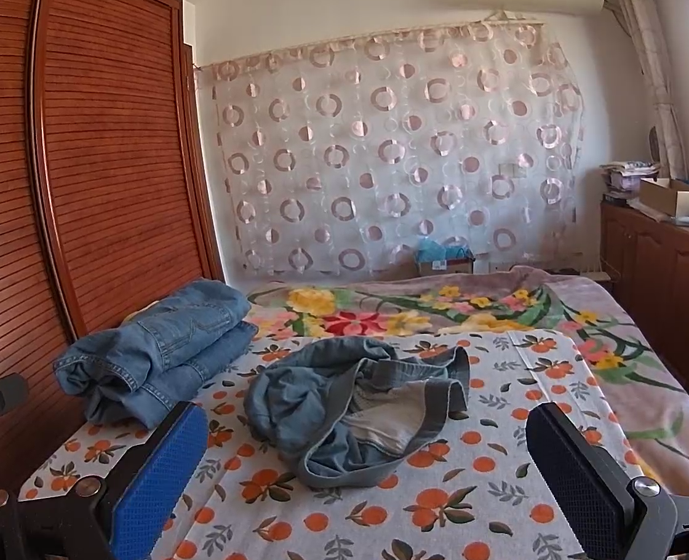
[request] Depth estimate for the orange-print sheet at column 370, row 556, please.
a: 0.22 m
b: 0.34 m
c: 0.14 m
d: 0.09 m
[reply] a: 0.22 m
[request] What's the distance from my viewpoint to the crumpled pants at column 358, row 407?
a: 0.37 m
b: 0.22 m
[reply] a: 0.37 m
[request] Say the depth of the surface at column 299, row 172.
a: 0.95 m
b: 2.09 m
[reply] b: 2.09 m
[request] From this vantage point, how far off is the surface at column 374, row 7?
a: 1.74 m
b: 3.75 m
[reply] a: 1.74 m
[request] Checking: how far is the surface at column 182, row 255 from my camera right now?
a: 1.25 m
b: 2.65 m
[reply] a: 1.25 m
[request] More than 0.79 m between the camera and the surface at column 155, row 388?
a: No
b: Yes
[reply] a: No
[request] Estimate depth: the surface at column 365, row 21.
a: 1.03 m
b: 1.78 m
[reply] b: 1.78 m
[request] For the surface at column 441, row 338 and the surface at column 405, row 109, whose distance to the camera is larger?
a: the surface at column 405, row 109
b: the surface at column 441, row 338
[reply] a: the surface at column 405, row 109
